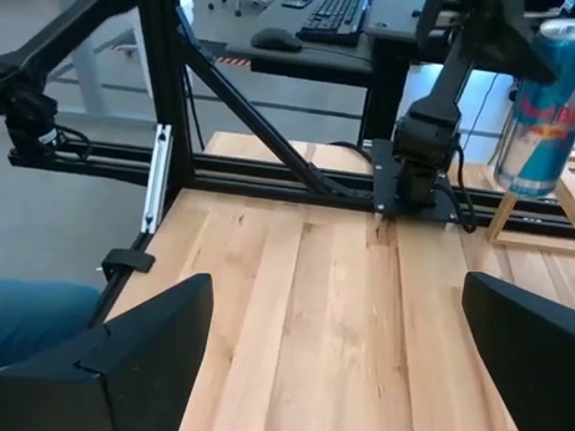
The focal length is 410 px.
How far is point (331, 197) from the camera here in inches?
23.95

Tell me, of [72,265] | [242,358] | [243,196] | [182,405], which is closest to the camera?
[182,405]

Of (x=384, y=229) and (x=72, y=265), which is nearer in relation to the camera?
(x=384, y=229)

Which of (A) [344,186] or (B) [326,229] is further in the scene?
(A) [344,186]

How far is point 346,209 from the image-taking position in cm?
61.3

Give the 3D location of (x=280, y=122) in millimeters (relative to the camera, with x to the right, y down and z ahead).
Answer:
(-43, -571, 2493)

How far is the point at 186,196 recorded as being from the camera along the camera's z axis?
0.62 metres

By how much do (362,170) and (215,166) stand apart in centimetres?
24.9

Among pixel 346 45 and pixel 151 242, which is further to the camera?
pixel 346 45

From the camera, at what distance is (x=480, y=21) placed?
314 millimetres

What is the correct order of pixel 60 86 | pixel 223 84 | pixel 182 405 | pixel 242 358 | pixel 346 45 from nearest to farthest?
pixel 182 405, pixel 242 358, pixel 223 84, pixel 346 45, pixel 60 86

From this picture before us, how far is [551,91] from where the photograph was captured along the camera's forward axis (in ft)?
0.98

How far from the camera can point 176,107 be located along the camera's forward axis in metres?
0.55

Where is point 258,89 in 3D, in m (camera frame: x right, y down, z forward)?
(-0.199, -0.891, 2.857)

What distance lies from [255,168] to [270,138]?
0.10 m

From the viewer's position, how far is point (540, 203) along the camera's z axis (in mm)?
608

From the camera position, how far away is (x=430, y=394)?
1.305 feet

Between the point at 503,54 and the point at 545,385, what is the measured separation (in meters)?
0.31

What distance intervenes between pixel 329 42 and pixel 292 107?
1671 mm

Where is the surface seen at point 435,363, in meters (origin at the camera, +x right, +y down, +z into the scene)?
(0.160, 0.159, 0.424)

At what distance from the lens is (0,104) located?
58.2cm

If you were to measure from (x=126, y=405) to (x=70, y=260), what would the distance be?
170.5cm

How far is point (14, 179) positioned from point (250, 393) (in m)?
2.01
